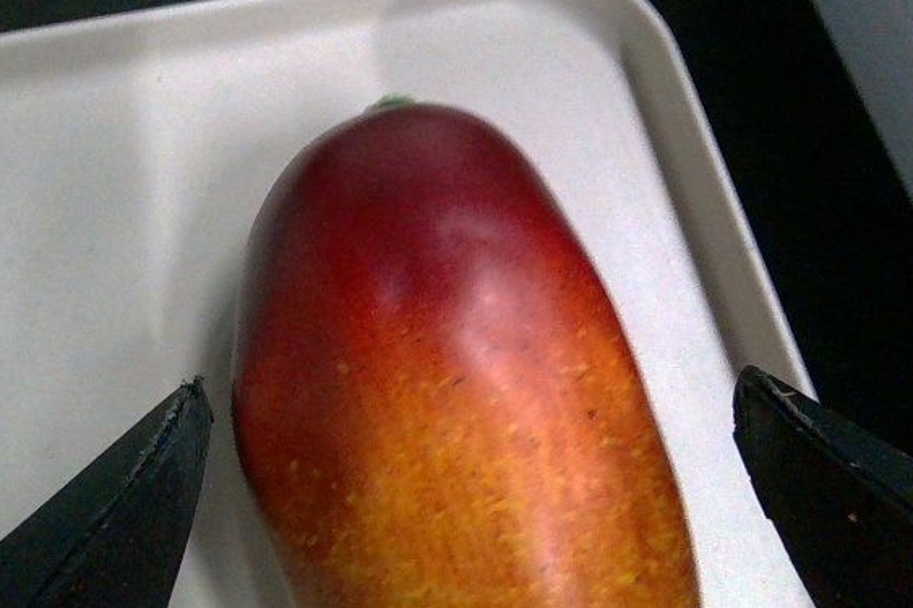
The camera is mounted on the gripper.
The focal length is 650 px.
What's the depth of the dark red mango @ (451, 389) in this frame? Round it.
8 centimeters
